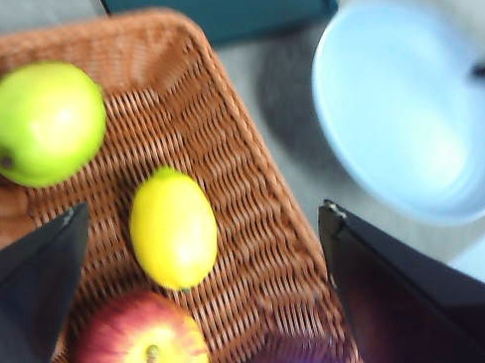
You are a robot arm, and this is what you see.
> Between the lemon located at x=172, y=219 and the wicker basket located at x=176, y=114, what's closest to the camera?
lemon
